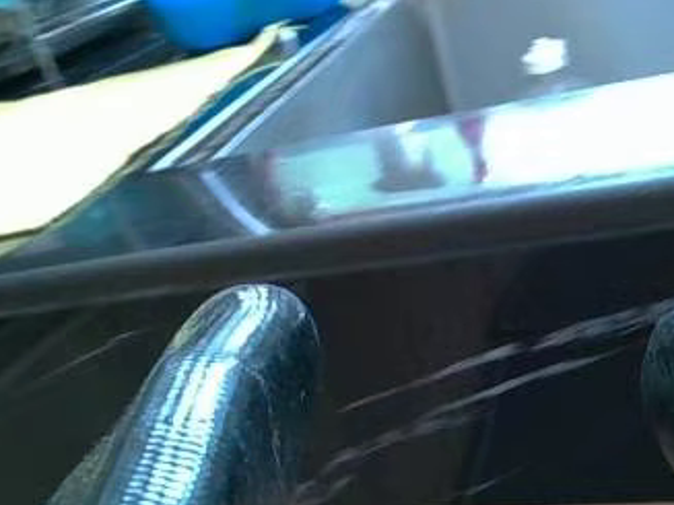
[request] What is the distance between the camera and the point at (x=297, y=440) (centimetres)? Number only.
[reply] 9.5
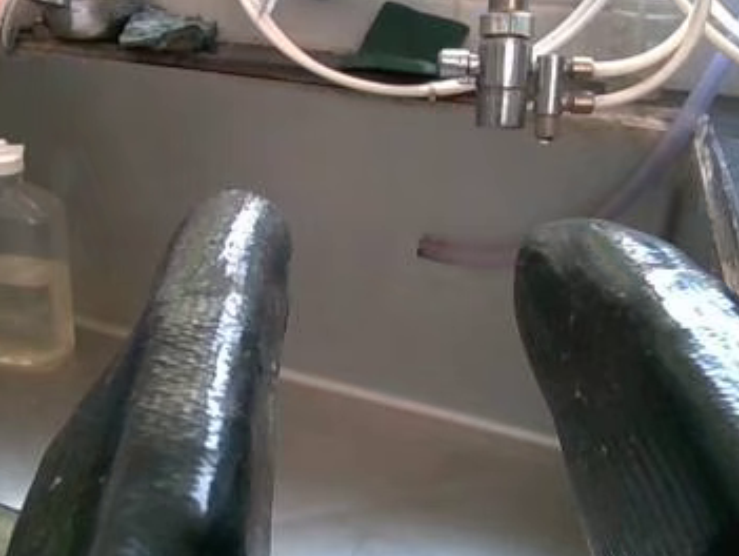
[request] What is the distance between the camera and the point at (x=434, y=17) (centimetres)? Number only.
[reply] 53.7
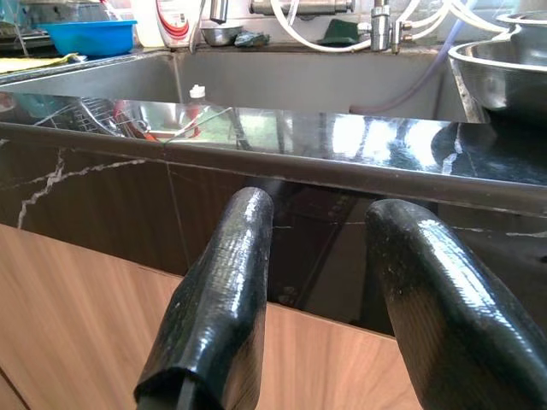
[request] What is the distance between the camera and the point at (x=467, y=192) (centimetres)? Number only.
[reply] 14.9
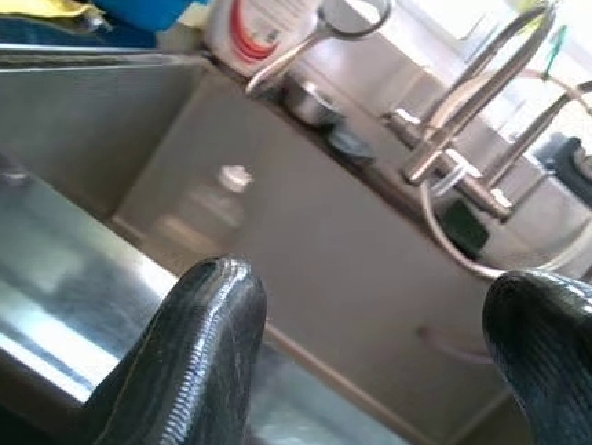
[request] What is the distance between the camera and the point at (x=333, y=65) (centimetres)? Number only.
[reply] 63.1
